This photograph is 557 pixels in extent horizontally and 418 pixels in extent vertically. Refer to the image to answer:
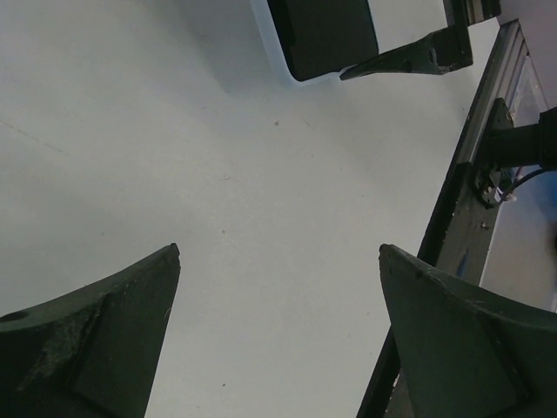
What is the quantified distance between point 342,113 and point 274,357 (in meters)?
0.24

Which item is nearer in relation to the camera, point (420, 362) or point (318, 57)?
point (420, 362)

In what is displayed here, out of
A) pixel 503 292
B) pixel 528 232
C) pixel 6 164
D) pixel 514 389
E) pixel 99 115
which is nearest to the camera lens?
pixel 514 389

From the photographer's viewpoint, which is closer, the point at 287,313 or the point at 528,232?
the point at 287,313

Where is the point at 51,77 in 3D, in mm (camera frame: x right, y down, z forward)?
(-134, -78, 196)

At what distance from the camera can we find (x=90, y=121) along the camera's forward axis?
20.7cm

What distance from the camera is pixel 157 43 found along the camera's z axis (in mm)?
235

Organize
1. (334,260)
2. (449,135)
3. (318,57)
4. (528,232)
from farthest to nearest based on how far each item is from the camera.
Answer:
1. (528,232)
2. (449,135)
3. (334,260)
4. (318,57)

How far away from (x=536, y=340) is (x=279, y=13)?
224mm

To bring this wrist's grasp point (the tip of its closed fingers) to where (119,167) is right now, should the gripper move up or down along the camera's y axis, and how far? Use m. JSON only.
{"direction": "up", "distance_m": 0.046}

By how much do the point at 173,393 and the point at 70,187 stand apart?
15.1 centimetres

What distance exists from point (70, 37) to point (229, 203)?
14.4 cm

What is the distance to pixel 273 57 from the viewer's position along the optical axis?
222 millimetres

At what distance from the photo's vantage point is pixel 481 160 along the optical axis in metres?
0.52

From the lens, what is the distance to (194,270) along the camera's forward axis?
244 millimetres

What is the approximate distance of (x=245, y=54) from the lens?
0.28 m

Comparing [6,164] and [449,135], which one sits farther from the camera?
[449,135]

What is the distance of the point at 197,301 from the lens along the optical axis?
0.24 metres

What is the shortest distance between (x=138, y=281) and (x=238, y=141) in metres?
0.18

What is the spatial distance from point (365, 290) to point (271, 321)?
0.12m

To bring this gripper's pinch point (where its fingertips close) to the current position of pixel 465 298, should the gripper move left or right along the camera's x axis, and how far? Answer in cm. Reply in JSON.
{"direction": "right", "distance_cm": 5.0}

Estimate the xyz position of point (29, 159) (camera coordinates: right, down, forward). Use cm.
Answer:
(-14.1, -2.9, 18.8)

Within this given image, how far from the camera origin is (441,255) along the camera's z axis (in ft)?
1.48

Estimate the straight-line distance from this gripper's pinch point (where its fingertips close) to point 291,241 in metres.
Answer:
0.15

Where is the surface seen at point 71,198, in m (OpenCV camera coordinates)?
(-0.124, -0.007, 0.199)

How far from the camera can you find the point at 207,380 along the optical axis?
0.807 ft

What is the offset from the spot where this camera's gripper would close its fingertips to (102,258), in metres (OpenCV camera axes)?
(-0.108, 0.011, 0.059)
